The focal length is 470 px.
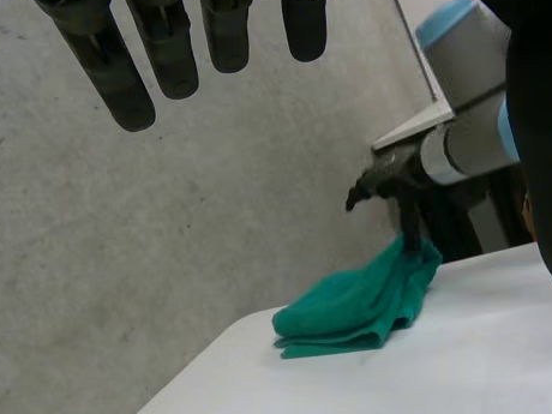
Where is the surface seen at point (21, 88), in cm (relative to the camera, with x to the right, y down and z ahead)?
(-38.4, -17.9, 75.9)

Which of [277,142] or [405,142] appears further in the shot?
[405,142]

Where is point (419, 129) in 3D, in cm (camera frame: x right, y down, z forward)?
(50.6, -27.5, 164.0)

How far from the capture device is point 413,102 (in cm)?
229.9

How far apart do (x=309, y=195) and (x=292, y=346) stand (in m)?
0.695

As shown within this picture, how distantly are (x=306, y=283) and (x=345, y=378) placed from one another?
0.656 metres

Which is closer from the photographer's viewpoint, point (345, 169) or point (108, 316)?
point (108, 316)

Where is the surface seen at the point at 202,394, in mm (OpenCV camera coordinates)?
(-106, 269, 672)

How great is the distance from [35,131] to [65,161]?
0.059m

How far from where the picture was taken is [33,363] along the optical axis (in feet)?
2.111

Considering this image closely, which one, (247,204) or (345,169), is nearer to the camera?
(247,204)

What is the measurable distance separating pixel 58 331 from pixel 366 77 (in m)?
1.554

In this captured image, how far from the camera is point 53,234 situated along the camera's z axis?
0.722 m

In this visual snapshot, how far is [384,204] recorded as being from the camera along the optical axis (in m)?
1.695

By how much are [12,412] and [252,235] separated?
0.576 meters

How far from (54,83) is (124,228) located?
0.258 m

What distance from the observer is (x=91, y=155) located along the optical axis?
818 mm

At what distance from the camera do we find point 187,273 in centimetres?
89.6

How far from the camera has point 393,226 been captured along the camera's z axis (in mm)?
1700

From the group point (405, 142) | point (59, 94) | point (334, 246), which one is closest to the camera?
point (59, 94)

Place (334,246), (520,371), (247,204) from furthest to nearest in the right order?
(334,246), (247,204), (520,371)

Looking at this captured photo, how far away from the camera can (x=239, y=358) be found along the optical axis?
0.734 meters

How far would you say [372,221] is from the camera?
1.575m
